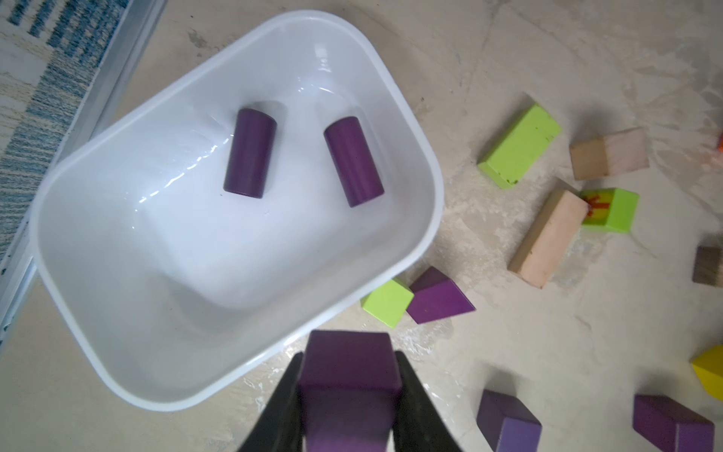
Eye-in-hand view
Which is nearer to bumping into the top border of the picture: the purple bar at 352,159 or the purple cube at 510,427? the purple bar
Cropping slivers off the image's upper edge, which object is lost sooner, the purple cube at 510,427 or the purple bar? the purple bar
Which way would you flick the purple bar, right or left from the camera's view, to shrink its gap to the green cube at 536,129? right
Suppose a robot must pull the green cube at 536,129, not push it, so it ends up further off-centre in the image. Which side of the green cube at 536,129 should the gripper hold, right or left? right
To check whether a tray fits between them, you run a ruler from the purple cube at 510,427 toward the purple bar. Which way in the picture does it point, right or left? left
